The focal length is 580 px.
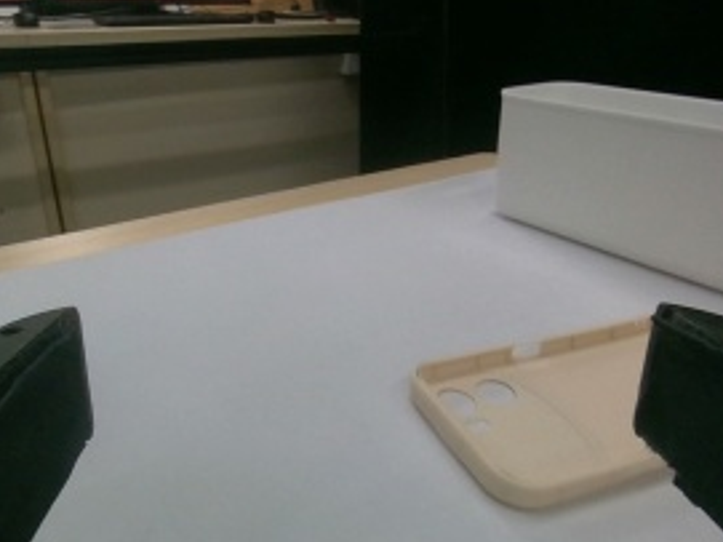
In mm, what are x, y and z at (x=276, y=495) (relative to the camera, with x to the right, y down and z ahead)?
(-30, 79, 198)

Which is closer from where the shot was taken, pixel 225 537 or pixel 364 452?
pixel 225 537

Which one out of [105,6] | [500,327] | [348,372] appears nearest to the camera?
[348,372]

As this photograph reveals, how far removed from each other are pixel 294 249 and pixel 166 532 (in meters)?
0.233

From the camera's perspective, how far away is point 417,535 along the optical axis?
189 mm

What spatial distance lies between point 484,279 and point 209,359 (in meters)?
0.182

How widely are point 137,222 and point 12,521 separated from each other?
0.440 metres

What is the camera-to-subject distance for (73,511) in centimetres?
18.3

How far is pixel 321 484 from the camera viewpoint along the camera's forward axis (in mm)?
205

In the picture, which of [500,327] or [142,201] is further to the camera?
[142,201]

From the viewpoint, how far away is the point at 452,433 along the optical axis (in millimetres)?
227

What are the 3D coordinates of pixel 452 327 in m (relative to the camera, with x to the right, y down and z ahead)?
(0.047, 0.030, 0.312)

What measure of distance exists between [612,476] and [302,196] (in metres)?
0.390

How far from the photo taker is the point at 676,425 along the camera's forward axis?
0.088 meters

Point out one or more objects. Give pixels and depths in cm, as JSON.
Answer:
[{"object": "bin", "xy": [684, 182], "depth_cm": 36.1}]

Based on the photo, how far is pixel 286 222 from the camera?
1.416 feet

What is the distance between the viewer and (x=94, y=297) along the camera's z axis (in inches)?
12.28

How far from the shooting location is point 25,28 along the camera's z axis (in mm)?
1321
